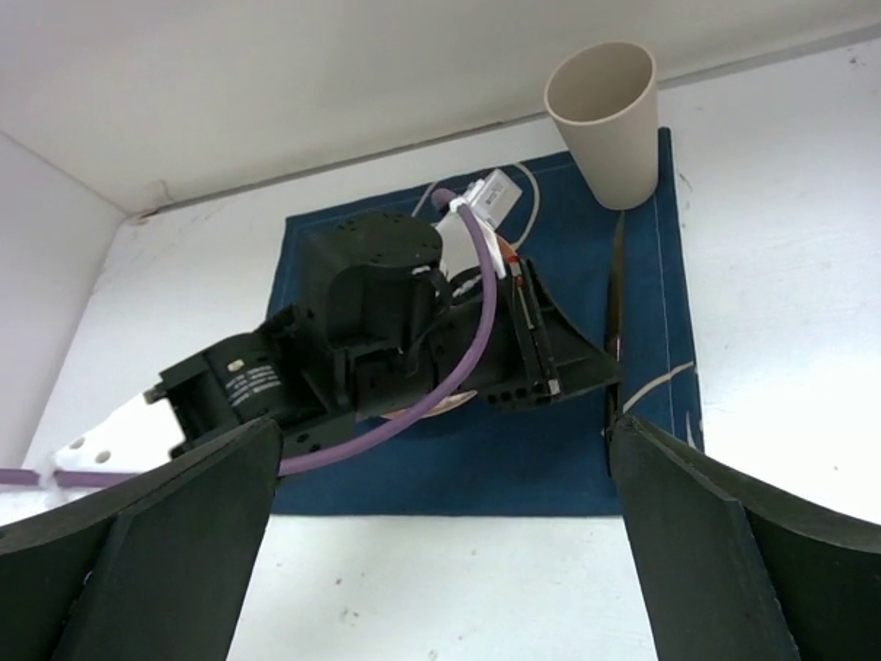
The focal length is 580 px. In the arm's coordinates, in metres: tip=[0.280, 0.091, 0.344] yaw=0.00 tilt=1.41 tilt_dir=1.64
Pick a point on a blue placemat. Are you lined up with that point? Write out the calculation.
Blue placemat: pixel (476, 459)
Going straight down, the gripper lands at: (640, 586)
Gap right in the image ≈ -0.119 m
Gap up in the image ≈ 0.109 m
Image right, in the arm's axes = (cos(yaw), sin(yaw)) = (cos(0.00), sin(0.00)) = (1.000, 0.000)
Image up, in the arm's axes = (-sin(yaw), cos(yaw)) = (0.000, 1.000)
Move = gap right × image right + gap up × image up = -0.119 × (1.000, 0.000) + 0.109 × (0.000, 1.000) = (-0.119, 0.109) m
Goal = tip + move = (0.280, 0.091) + (-0.119, 0.109) = (0.161, 0.200) m
Distance to move = √((-0.119)² + 0.109²) = 0.161 m
Lined up (within 0.02 m)? 0.161 ≥ 0.02, so no
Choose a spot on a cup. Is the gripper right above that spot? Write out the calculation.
Cup: pixel (599, 95)
Going straight down, the gripper lands at: (640, 586)
Gap right in the image ≈ 0.041 m (as if seen from straight overhead; perspective puts the point's pixel left of the landing spot)
Gap up in the image ≈ 0.372 m
Image right, in the arm's axes = (cos(yaw), sin(yaw)) = (cos(0.00), sin(0.00)) = (1.000, 0.000)
Image up, in the arm's axes = (-sin(yaw), cos(yaw)) = (0.000, 1.000)
Move = gap right × image right + gap up × image up = 0.041 × (1.000, 0.000) + 0.372 × (0.000, 1.000) = (0.041, 0.372) m
Goal = tip + move = (0.280, 0.091) + (0.041, 0.372) = (0.321, 0.463) m
Distance to move = √(0.041² + 0.372²) = 0.374 m
Lined up (within 0.02 m)? 0.374 ≥ 0.02, so no
